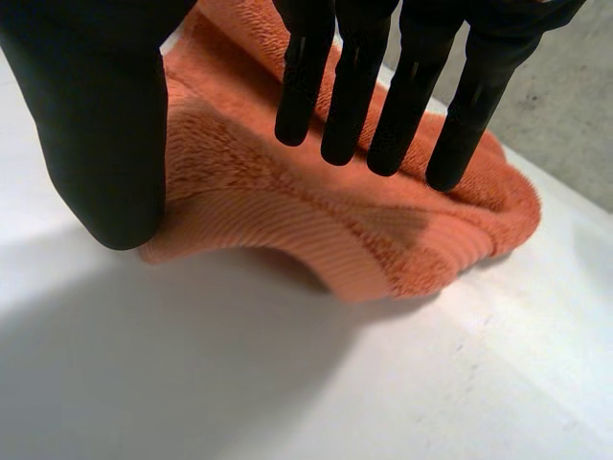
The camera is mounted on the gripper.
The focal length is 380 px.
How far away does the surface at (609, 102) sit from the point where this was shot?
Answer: 0.53 m
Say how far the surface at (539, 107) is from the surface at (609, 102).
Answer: 0.08 m
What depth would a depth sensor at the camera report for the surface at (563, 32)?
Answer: 0.53 m
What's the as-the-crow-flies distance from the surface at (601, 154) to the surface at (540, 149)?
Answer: 0.08 m
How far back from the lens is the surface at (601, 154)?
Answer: 0.55 m
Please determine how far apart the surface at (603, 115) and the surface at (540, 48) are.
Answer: 0.13 m
